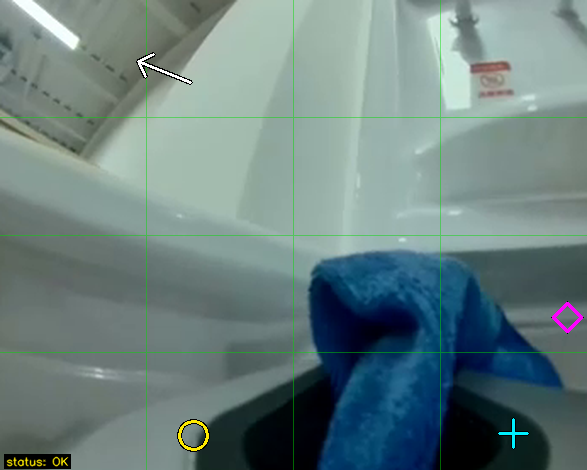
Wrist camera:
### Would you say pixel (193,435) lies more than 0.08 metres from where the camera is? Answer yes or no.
No

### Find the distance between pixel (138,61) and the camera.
Approx. 2.517 metres

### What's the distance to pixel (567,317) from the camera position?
Approx. 0.082 metres

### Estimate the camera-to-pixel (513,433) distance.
Approx. 0.032 metres

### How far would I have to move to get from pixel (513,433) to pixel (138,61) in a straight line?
Approx. 3.712 metres

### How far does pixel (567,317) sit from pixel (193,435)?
Approx. 0.166 metres

